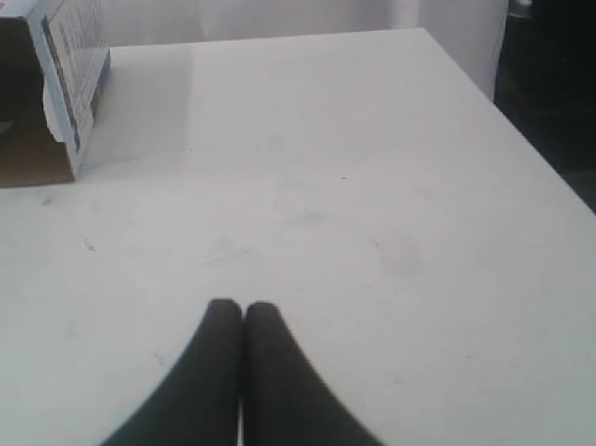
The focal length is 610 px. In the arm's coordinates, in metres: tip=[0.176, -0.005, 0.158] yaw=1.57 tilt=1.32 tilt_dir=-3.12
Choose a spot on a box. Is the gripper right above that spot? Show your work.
Box: at (66, 32)
Spot straight below the gripper: below the picture
Offset right in the picture ≈ -0.139 m
Offset up in the picture ≈ 0.375 m
Picture right, in the arm's axes = (cos(yaw), sin(yaw)) = (cos(1.57), sin(1.57)) = (0.001, 1.000)
Picture up, in the arm's axes = (-sin(yaw), cos(yaw)) = (-1.000, 0.001)
Move = offset right × picture right + offset up × picture up = -0.139 × (0.001, 1.000) + 0.375 × (-1.000, 0.001) = (-0.375, -0.139) m
Target = tip + move = (0.176, -0.005) + (-0.375, -0.139) = (-0.199, -0.144) m
Distance to move = √((-0.375)² + (-0.139)²) = 0.400 m
Lined up (within 0.02 m)? 0.400 ≥ 0.02, so no
